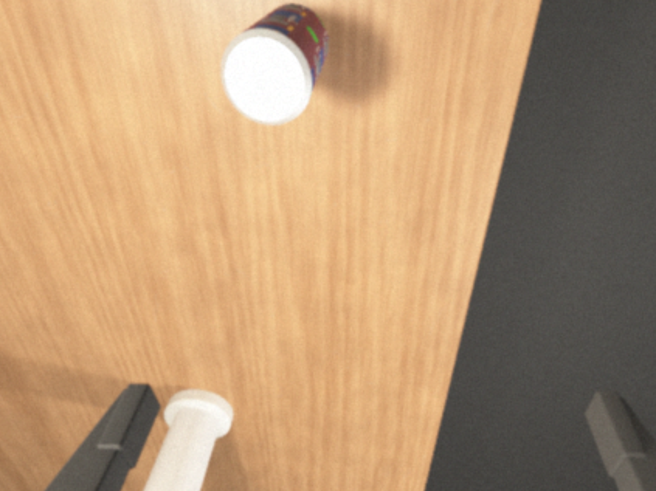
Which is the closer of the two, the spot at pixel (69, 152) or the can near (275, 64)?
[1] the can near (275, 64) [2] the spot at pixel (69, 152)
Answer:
1
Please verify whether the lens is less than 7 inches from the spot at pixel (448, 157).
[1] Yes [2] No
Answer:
2
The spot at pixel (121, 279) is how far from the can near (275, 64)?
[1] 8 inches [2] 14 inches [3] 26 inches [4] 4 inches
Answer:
2
